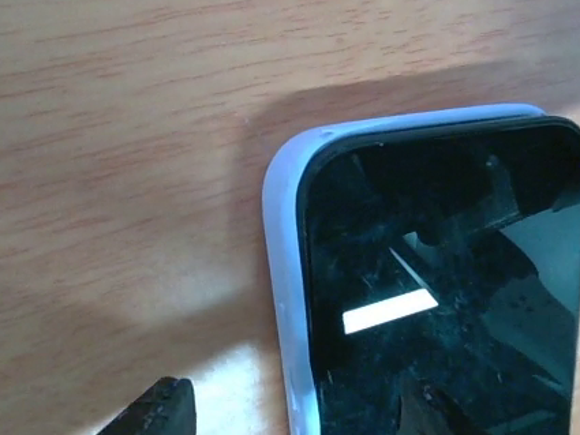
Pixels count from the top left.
Before approaching the white case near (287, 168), the arm must first move 0 cm left and 4 cm up.
Projected onto the approach axis, the distance from the fingertips to the white case comes to 2 cm.
For pointing at the phone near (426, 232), the required shift in the wrist image is up.
The distance between the lens and the phone is 11 cm.
The sideways correction needed to align the end effector with the phone is 3 cm right.
